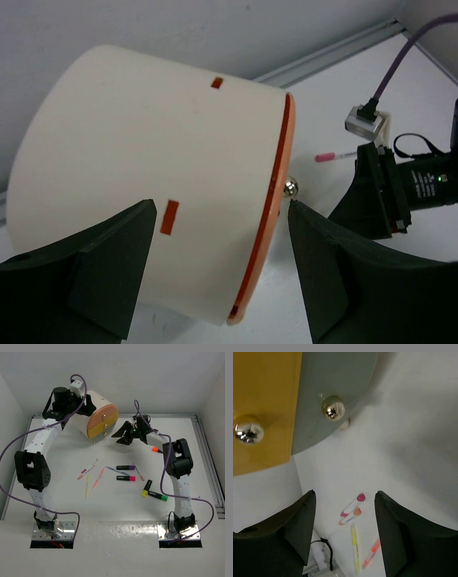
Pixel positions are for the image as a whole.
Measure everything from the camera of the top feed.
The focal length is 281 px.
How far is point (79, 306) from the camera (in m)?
0.078
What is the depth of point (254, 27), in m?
0.465
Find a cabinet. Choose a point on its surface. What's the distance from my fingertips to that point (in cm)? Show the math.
Where the fingertips would meet: pixel (219, 207), depth ≈ 14.9 cm
Cabinet: pixel (144, 180), depth ≈ 18.1 cm
Ahead = object depth - fingertip depth = 18.1 - 14.9 = 3.2 cm
Right of the fingertips ≈ -5.0 cm
Down from the fingertips ≈ -1.3 cm
Straight-line distance = √(ahead² + right² + down²) = √(3.2² + (-5.0)² + (-1.3)²) = 6.1 cm
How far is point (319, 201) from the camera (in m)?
0.458
